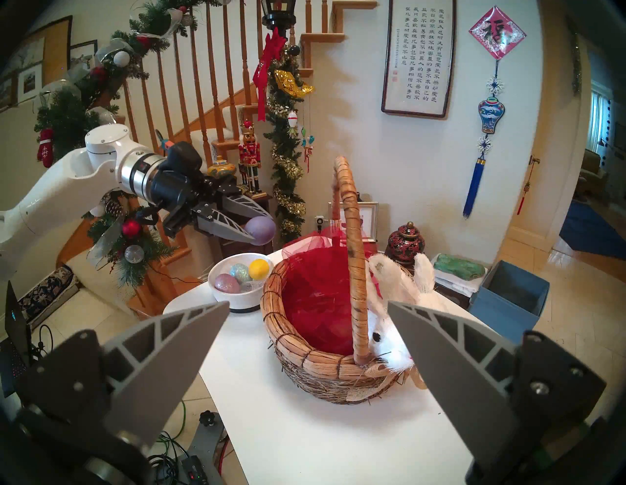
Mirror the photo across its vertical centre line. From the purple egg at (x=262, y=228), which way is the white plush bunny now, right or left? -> Left
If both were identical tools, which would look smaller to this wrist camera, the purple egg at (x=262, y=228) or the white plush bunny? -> The purple egg
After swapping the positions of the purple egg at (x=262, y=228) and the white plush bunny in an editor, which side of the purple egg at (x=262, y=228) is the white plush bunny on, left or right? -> Left
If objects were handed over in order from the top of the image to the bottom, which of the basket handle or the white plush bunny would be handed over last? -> The white plush bunny
